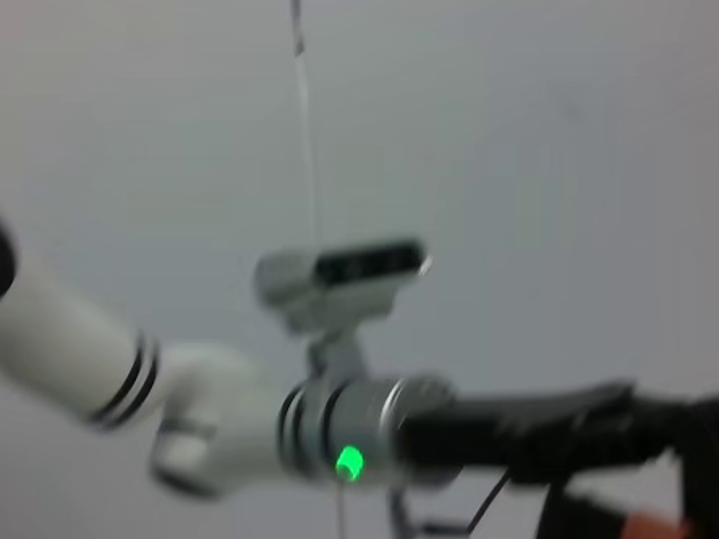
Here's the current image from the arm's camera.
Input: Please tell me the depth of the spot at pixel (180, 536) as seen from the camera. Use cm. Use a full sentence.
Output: In this image, the depth of the spot at pixel (180, 536) is roughly 81.5 cm.
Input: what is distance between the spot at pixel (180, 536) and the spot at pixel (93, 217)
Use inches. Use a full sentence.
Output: The real-world distance between the spot at pixel (180, 536) and the spot at pixel (93, 217) is approximately 10.6 in.
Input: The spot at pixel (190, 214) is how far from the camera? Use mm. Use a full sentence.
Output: The spot at pixel (190, 214) has a depth from the camera of 795 mm.
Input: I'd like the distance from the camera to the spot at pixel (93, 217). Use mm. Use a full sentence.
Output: Along the camera's viewing axis, the spot at pixel (93, 217) is 787 mm out.
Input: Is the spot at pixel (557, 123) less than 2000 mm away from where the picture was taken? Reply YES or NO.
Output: YES
